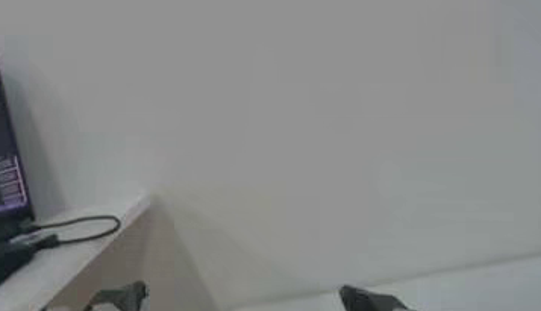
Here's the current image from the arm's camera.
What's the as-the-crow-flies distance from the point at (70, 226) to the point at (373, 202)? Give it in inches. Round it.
The distance separating the point at (70, 226) and the point at (373, 202) is roughly 16 inches.
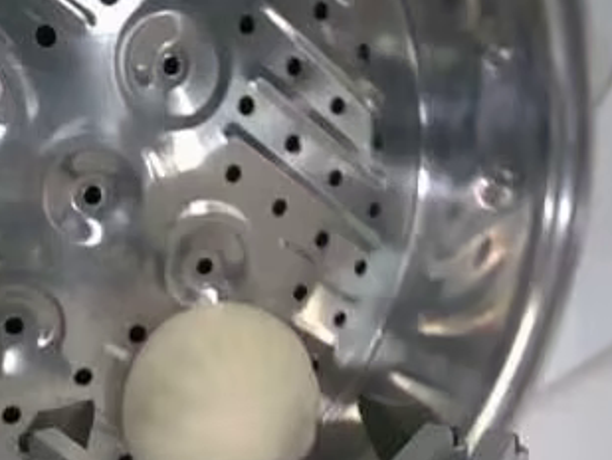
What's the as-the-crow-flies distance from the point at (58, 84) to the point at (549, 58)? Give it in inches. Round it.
The distance separating the point at (58, 84) and the point at (549, 58) is roughly 6 inches.
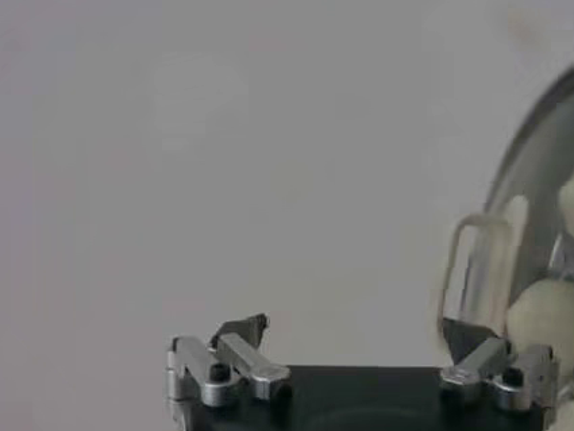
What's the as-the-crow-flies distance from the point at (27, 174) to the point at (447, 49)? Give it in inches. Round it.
The distance separating the point at (27, 174) and the point at (447, 49) is roughly 24 inches.
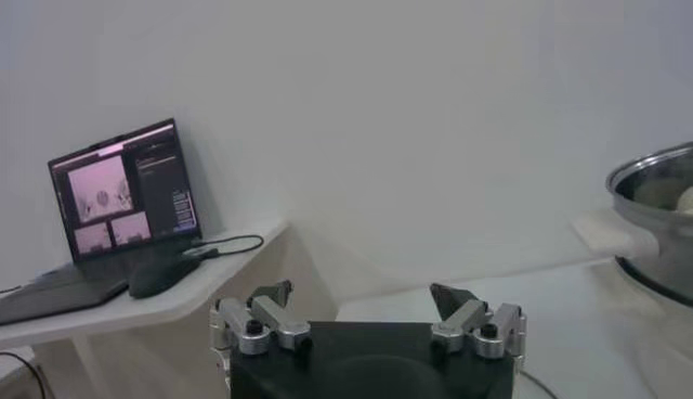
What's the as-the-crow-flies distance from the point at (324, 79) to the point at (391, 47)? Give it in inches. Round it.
The distance separating the point at (324, 79) and the point at (391, 47) is roughly 5 inches.
